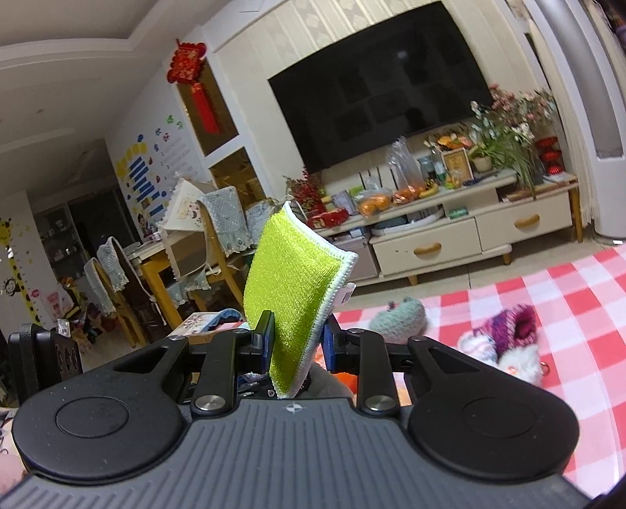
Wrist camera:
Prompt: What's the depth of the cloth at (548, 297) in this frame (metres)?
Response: 0.31

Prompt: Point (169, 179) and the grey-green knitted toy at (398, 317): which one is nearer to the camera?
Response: grey-green knitted toy at (398, 317)

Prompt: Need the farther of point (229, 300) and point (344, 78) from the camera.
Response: point (229, 300)

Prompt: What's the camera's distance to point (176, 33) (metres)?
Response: 1.66

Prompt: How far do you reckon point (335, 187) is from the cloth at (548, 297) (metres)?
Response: 1.45

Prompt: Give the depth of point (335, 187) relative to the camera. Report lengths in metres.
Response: 1.69

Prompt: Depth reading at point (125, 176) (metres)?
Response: 2.71

